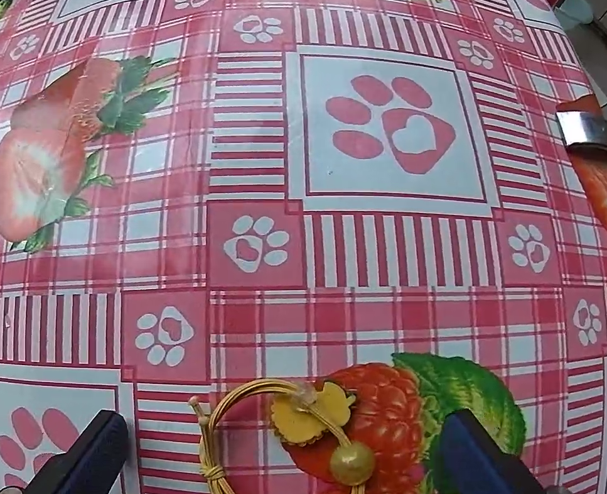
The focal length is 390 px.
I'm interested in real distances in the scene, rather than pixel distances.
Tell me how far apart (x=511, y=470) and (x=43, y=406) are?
14.6 centimetres

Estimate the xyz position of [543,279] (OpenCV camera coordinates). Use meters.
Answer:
(0.091, 0.009, 0.125)

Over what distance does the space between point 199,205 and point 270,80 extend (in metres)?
0.058

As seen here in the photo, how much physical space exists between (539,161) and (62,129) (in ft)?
0.651

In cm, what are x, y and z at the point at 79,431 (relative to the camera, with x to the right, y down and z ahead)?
(-7.5, 5.9, 10.2)

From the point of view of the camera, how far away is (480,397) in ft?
0.369

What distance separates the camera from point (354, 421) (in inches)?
4.27

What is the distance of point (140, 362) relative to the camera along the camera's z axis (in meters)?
0.110

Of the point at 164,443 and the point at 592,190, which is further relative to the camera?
the point at 592,190

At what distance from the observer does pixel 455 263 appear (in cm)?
12.4

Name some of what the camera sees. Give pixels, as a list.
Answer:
- yellow elastic hair tie (286, 462)

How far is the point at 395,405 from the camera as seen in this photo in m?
0.111

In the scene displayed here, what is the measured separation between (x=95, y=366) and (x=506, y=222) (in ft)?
0.504

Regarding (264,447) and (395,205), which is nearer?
(264,447)

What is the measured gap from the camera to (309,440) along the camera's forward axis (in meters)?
0.102

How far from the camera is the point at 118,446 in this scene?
9.4cm

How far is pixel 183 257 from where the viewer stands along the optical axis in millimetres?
119

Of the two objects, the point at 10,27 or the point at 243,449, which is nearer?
the point at 243,449
